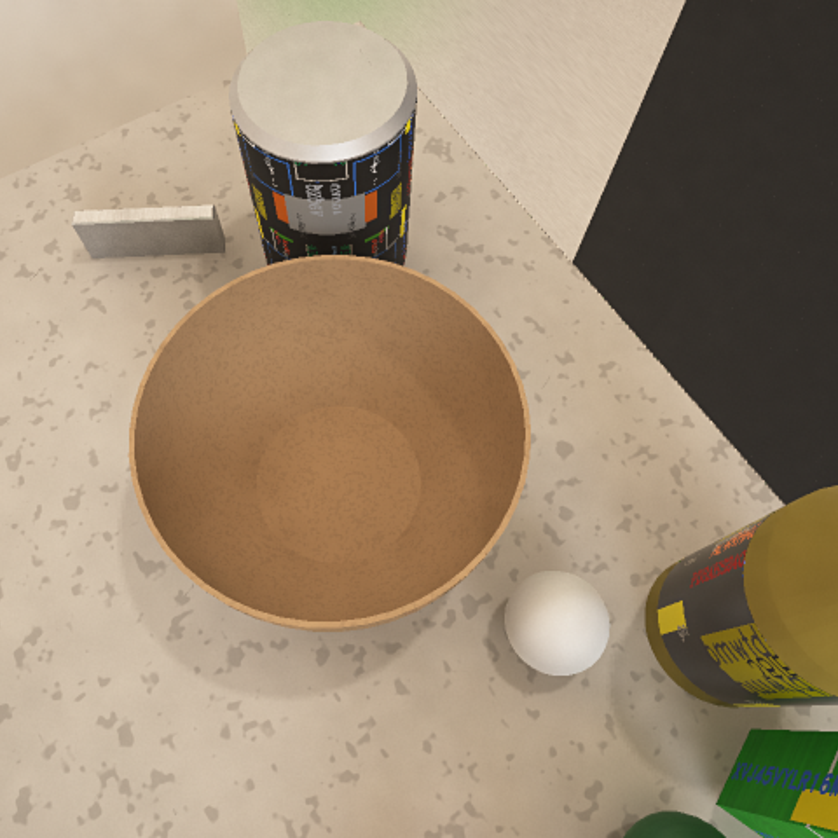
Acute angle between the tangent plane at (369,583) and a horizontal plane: 46 deg
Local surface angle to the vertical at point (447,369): 25 deg
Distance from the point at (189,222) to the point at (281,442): 12.2 centimeters
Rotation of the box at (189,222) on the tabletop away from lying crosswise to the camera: 4 deg
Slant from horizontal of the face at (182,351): 86 deg
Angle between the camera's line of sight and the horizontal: 67 deg
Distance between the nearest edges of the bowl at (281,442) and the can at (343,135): 1.8 centimeters
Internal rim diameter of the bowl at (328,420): 14.2 centimeters
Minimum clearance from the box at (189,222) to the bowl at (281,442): 7.4 centimeters
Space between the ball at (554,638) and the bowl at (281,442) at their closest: 2.5 centimeters
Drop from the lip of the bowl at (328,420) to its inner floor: 7.1 centimeters
